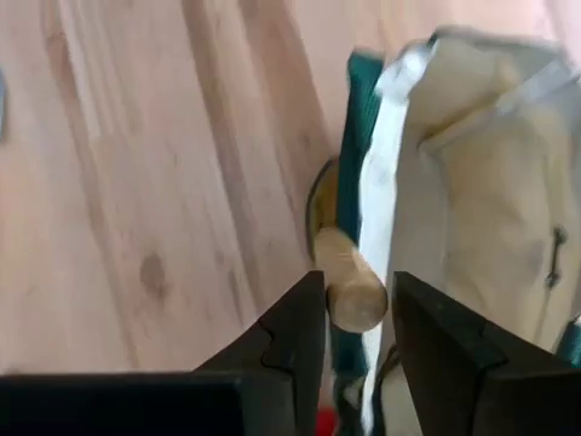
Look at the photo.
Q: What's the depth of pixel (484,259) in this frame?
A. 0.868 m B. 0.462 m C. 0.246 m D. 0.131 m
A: C. 0.246 m
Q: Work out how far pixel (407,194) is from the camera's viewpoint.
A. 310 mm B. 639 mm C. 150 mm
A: A. 310 mm
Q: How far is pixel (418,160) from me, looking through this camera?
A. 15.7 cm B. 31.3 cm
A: B. 31.3 cm
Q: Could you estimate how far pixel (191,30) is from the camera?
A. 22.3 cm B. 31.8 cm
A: B. 31.8 cm
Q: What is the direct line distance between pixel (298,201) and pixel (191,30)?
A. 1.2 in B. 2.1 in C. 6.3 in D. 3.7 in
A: C. 6.3 in
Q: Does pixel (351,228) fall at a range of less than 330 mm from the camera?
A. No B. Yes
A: B. Yes
